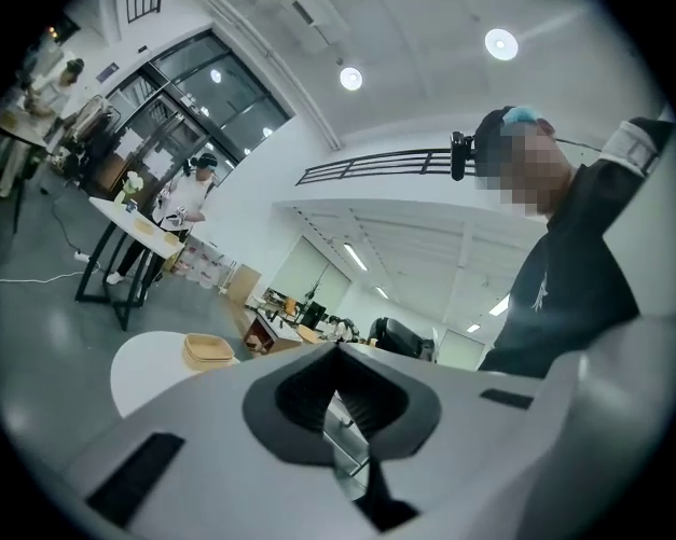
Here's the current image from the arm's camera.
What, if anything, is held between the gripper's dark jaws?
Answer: Nothing that can be seen
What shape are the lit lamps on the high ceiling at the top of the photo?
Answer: The lamps are round.
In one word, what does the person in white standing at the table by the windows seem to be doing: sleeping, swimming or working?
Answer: Working
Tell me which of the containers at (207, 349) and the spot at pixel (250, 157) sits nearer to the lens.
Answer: the containers at (207, 349)
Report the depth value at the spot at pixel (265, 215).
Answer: 11.5 feet
